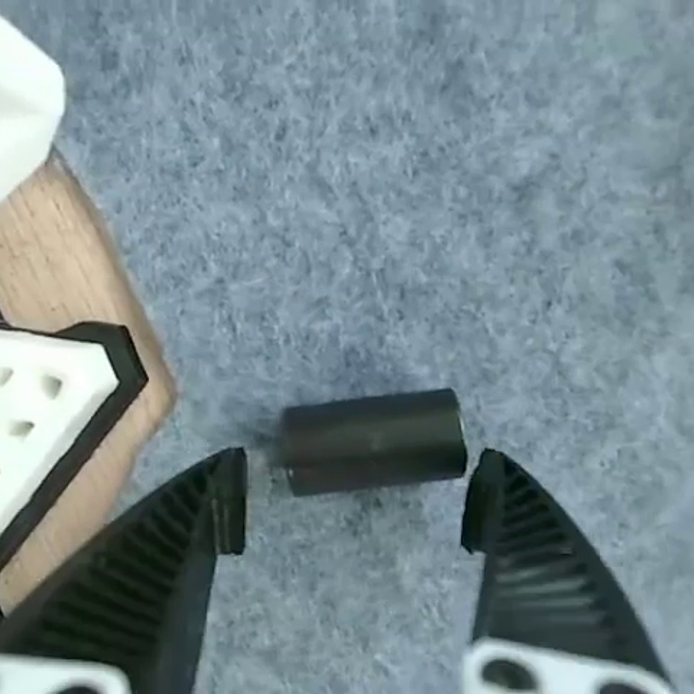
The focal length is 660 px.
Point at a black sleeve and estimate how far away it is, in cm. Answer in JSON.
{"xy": [373, 441], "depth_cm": 12.2}
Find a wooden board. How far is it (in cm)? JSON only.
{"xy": [49, 289], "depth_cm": 13.9}
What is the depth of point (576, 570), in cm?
9.1
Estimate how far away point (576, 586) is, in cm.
8.8
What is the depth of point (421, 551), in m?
0.137
